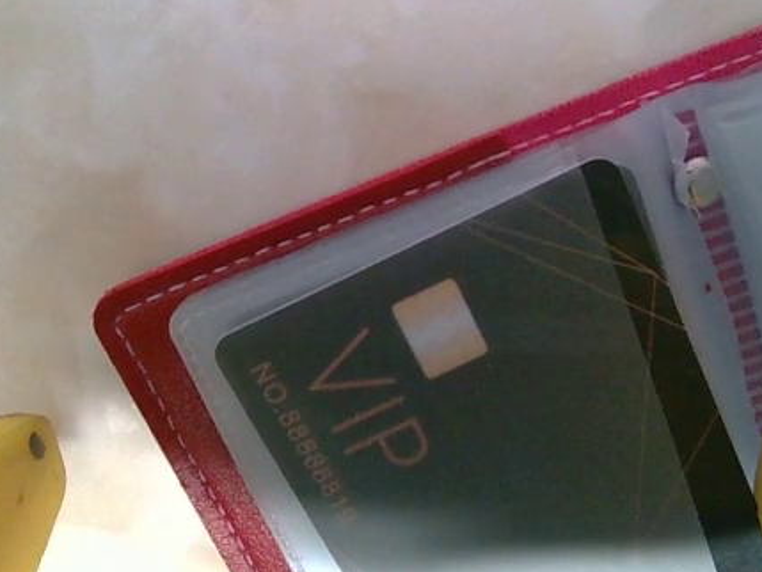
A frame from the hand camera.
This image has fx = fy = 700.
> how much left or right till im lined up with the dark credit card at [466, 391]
For the dark credit card at [466, 391]: 0.3 inches right.
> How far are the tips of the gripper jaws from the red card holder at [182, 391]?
Estimated at 1.2 inches.
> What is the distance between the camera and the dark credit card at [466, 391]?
Maybe 3.5 inches.
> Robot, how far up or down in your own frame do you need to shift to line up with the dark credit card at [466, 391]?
0.4 inches up.
